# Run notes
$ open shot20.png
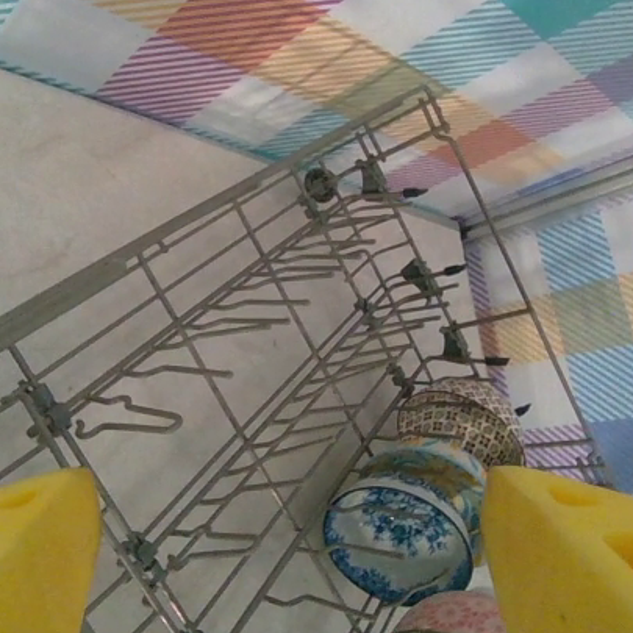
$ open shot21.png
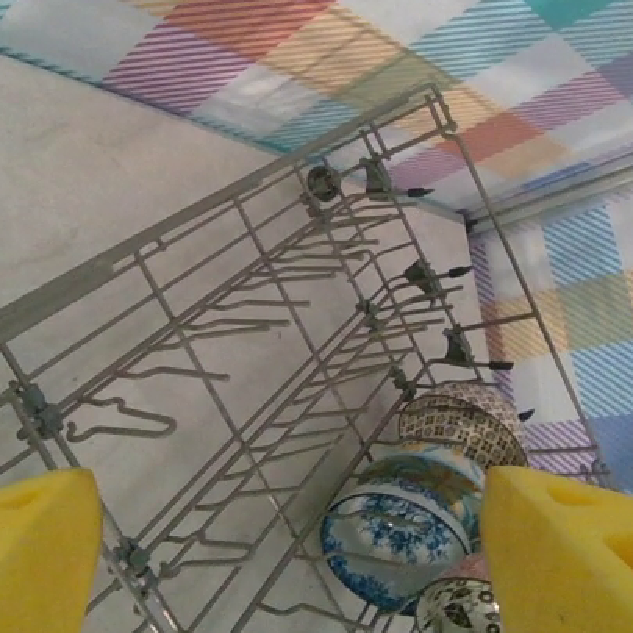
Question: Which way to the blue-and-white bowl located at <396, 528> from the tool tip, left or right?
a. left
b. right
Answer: b.

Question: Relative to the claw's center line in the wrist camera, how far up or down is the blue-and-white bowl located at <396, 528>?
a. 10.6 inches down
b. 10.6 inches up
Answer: a.

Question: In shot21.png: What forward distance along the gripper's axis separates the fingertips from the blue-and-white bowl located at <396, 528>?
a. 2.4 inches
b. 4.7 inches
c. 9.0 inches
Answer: c.

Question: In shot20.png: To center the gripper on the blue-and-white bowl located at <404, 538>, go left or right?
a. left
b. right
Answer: b.

